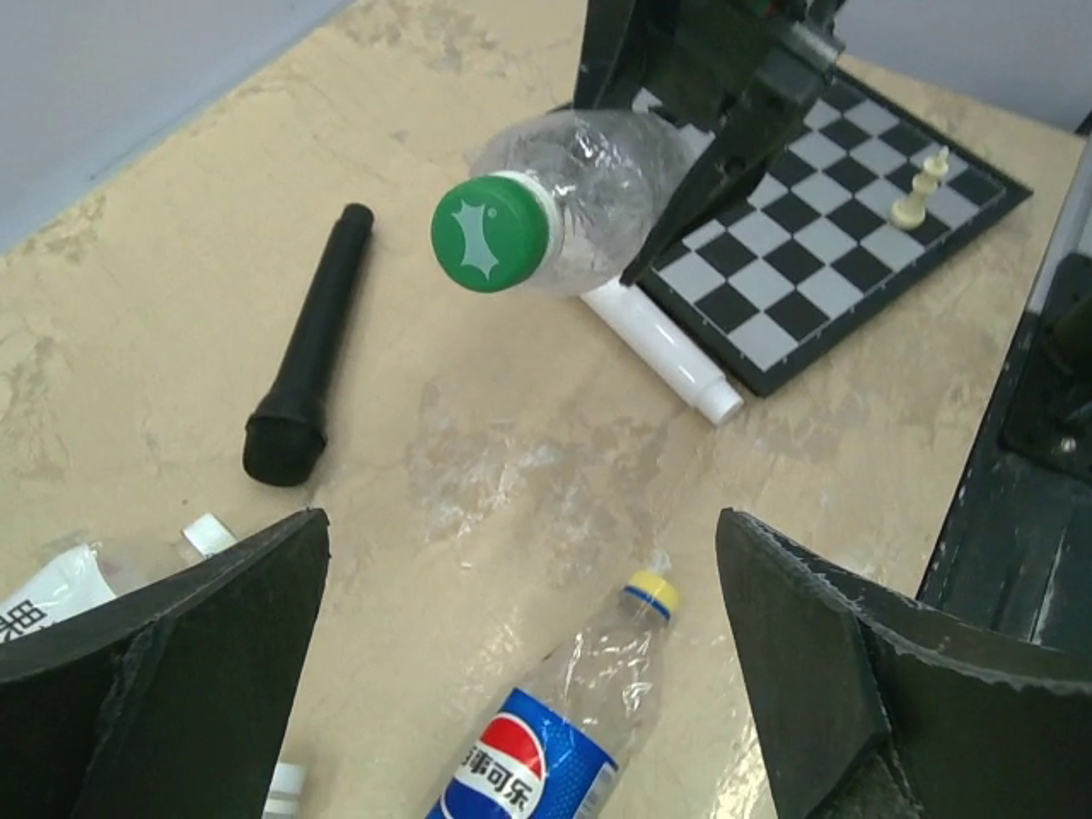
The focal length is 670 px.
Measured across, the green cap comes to 30 mm.
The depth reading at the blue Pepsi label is 305 mm.
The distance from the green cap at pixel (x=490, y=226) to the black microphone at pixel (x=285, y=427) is 280 mm.
